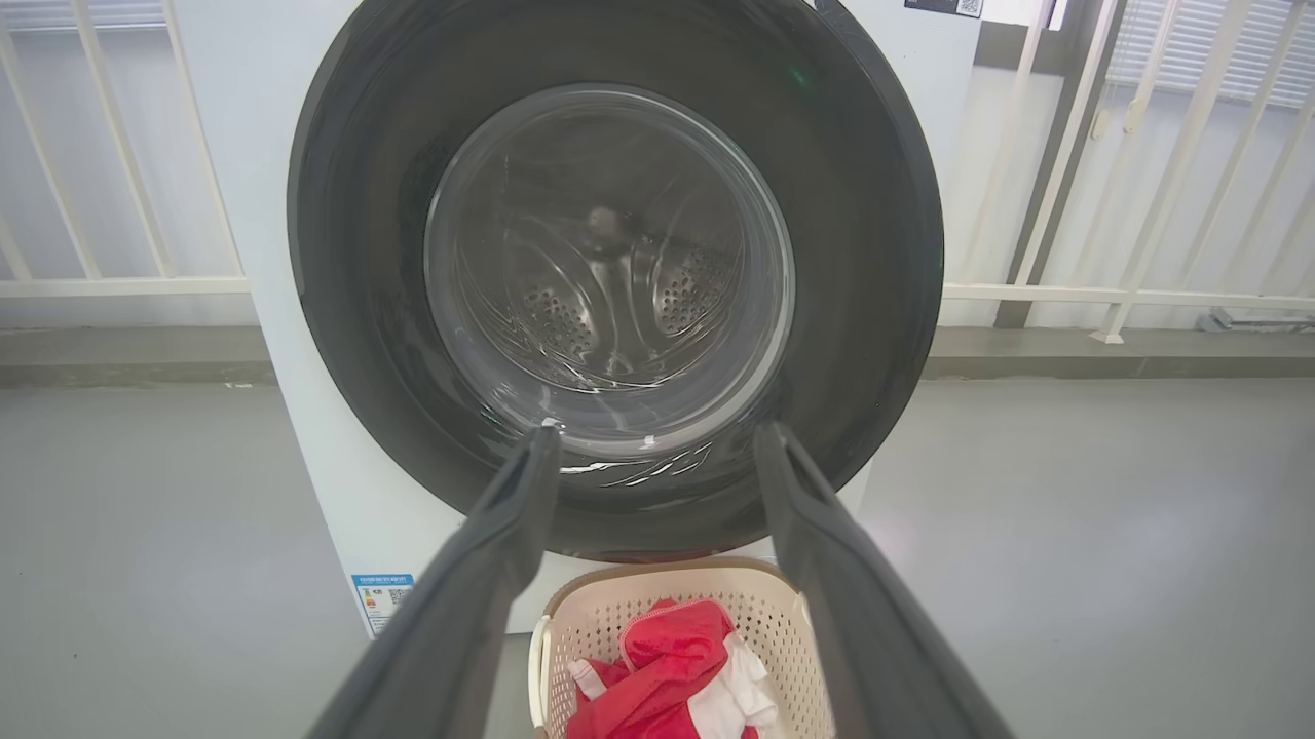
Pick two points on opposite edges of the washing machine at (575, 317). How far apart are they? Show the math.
Real span ≈ 51.8 cm
Endpoints: (260, 317), (934, 317)
Apparent span = 934 - 260 = 674 px
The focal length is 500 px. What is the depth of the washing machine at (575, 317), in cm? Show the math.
Distance = focal length · real span / apparent span = 500 · 51.8 / 674 = 38.4 cm
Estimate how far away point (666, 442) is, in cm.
46.7
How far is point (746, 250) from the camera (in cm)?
41.4
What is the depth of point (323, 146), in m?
0.330
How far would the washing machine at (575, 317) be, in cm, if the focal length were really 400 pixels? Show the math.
Distance = focal length · real span / apparent span = 400 · 51.8 / 674 = 30.7 cm
